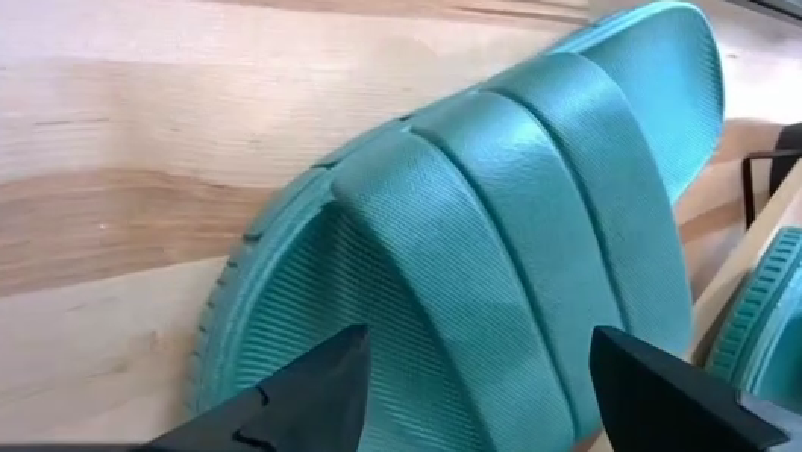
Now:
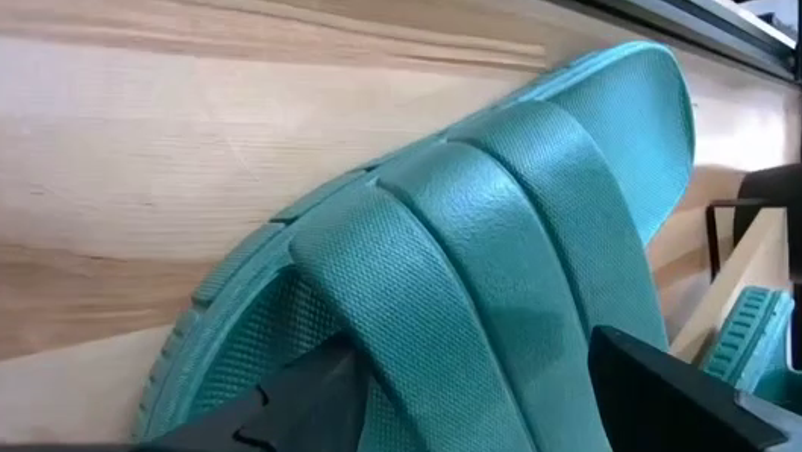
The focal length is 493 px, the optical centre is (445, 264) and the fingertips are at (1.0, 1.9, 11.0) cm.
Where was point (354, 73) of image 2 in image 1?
[417, 24]
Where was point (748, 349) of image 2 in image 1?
[784, 281]
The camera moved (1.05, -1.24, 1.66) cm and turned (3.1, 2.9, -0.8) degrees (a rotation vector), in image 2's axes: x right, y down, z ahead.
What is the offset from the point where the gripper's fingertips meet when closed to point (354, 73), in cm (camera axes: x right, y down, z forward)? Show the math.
Match in image 1: (417, 24)
Lens distortion: small
Without the rotation = (417, 24) rotated by (-3.1, -2.9, 0.8) degrees = (396, 55)
Disparity in x = 396 - 354 = 42 px
Pixels from centre = 396 - 445 = -49 px
Depth = (focal length * move right - pixels from centre * move ahead) / disparity = (493 * 1.05 - (-49) * 1.66) / 42 = (517.65 - (-81.34)) / 42 = 598.99 / 42 = 14.3 cm
Right of the camera = (x - centre x) * depth / focal length = (354 - 445) * 14.3 / 493 = -2.6 cm
Down from the camera = (y - centre y) * depth / focal length = (73 - 264) * 14.3 / 493 = -5.5 cm
From the fingertips = (right, down, depth) - fingertips = (-2.6, -5.5, 14.3) - (1.0, 1.9, 11.0) = (-3.6, -7.4, 3.3) cm
Would the fingertips close on that exact spot? no
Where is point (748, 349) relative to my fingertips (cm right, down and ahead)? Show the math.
Match in image 1: (784, 281)
Lens distortion: small
Without the rotation = (784, 281) rotated by (-3.1, -2.9, 0.8) degrees = (749, 311)
Disparity in y = 311 - 349 = -38 px
Pixels from centre = 311 - 264 = 47 px
Depth = (focal length * move down - pixels from centre * move ahead) / disparity = (493 * (-1.24) - 47 * 1.66) / (-38) = (-611.32 - 78.02) / (-38) = -689.34 / (-38) = 18.1 cm
Right of the camera = (x - centre x) * depth / focal length = (748 - 445) * 18.1 / 493 = 11.1 cm
Down from the camera = (y - centre y) * depth / focal length = (349 - 264) * 18.1 / 493 = 3.1 cm
From the fingertips = (right, down, depth) - fingertips = (11.1, 3.1, 18.1) - (1.0, 1.9, 11.0) = (10.1, 1.2, 7.1) cm
Would the fingertips close on that exact spot? no
